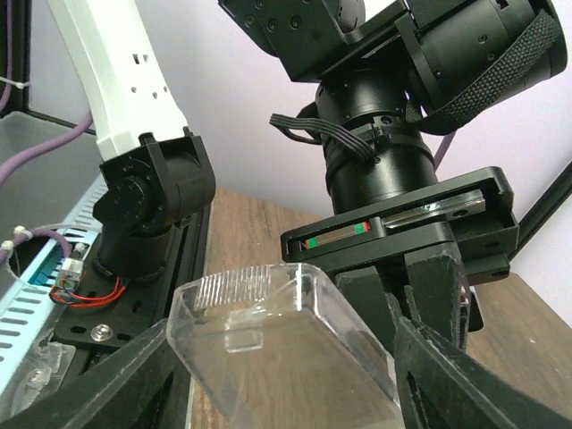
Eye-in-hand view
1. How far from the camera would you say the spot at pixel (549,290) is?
approximately 71.9 cm
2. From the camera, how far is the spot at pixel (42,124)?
approximately 54.1 cm
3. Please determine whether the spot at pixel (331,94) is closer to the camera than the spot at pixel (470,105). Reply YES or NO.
NO
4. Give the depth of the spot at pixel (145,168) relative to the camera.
approximately 26.9 cm
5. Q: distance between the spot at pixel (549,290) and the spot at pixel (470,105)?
approximately 74.3 cm
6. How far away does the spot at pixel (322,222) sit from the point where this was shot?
approximately 16.7 cm
